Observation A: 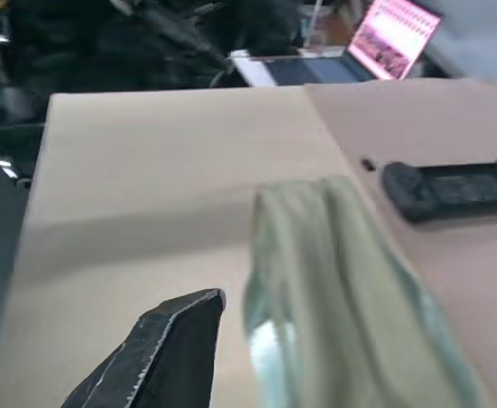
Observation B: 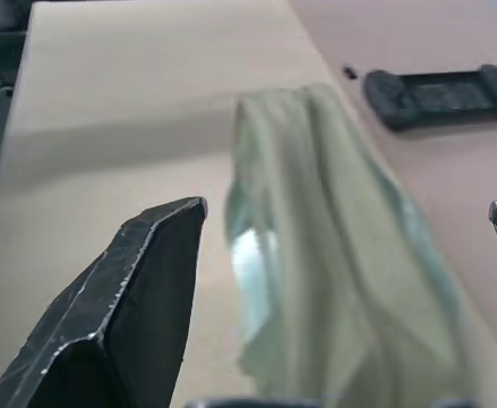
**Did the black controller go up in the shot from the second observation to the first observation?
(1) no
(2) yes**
(1)

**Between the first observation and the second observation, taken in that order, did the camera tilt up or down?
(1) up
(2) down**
(2)

